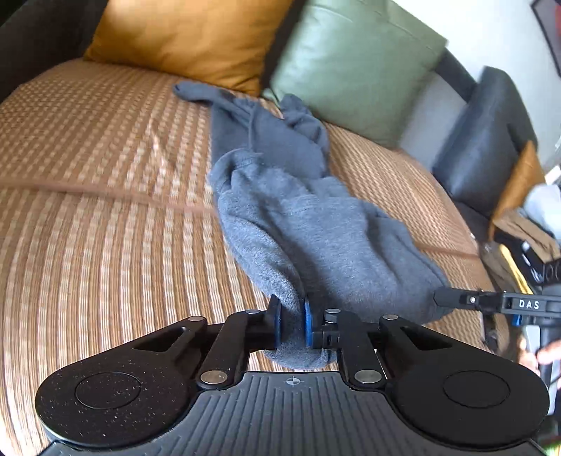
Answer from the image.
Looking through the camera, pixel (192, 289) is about 19.8 cm away.
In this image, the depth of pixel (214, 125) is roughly 34.0 cm.
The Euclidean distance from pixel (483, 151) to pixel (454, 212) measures 32.1 cm.
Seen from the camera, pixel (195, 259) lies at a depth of 21.4 cm.
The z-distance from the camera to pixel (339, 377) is 6.0 cm.
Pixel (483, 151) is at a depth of 70.1 cm.
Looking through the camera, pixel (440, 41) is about 45.4 cm away.
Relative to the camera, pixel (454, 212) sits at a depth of 64.1 cm.
